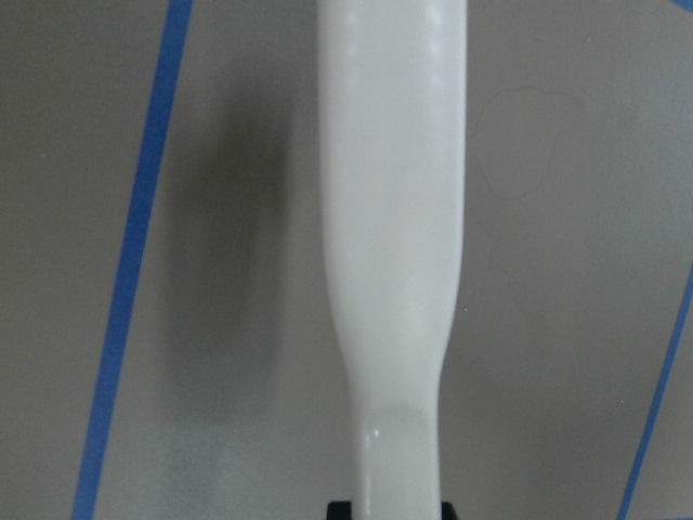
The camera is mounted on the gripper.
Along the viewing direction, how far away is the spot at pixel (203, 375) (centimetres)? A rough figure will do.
27
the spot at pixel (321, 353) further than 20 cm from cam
yes
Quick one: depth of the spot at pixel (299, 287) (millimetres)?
276
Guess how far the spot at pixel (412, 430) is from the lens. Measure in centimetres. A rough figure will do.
13
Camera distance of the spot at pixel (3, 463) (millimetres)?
237
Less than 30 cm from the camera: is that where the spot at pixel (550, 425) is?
no
